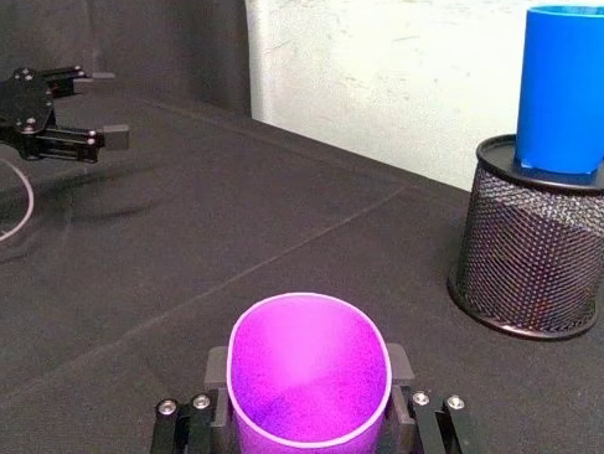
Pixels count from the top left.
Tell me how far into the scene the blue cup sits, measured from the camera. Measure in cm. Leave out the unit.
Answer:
24.6
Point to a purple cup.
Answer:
308,395
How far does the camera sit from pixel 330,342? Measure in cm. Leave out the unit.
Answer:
17.1
